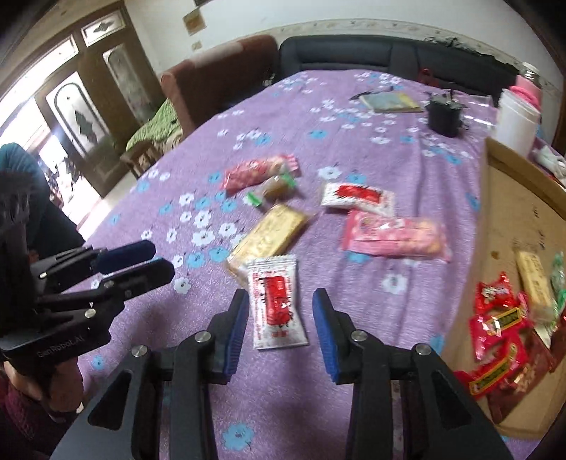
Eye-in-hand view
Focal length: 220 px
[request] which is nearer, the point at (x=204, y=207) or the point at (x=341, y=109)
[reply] the point at (x=204, y=207)
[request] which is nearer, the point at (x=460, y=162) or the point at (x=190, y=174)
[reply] the point at (x=460, y=162)
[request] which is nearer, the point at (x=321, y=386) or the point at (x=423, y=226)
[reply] the point at (x=321, y=386)
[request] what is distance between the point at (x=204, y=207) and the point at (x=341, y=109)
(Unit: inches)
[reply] about 12 inches
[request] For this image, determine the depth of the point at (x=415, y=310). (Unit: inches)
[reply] about 5 inches
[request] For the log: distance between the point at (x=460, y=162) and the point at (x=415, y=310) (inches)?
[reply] about 8 inches
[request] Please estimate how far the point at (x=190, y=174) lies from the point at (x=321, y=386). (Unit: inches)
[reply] about 13 inches
